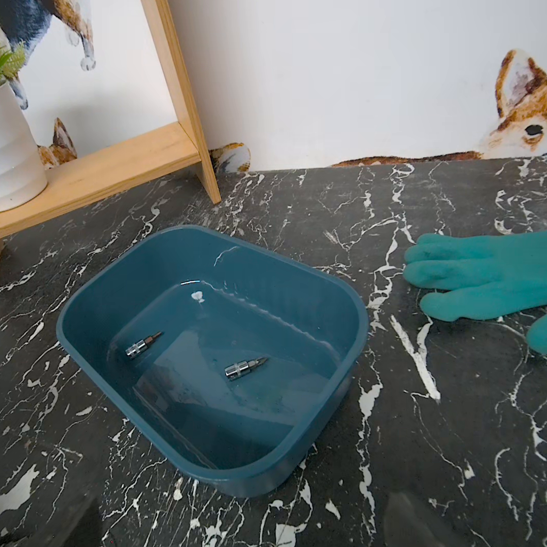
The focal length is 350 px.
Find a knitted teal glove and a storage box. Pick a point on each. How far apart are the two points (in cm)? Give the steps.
Knitted teal glove: at (540, 284), depth ~ 27.4 cm
Storage box: at (234, 480), depth ~ 18.2 cm
Offset in the image plane ~ 26.2 cm
Depth offset = 27.4 - 18.2 = 9.2 cm
Total distance = sqrt(offset in the image plane**2 + depth offset**2) = sqrt(26.2**2 + 9.2**2) = 27.8 cm
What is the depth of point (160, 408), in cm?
29.5
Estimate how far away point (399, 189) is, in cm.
43.0
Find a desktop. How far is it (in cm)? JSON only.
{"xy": [514, 428], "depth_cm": 22.7}
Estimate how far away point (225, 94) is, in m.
0.530
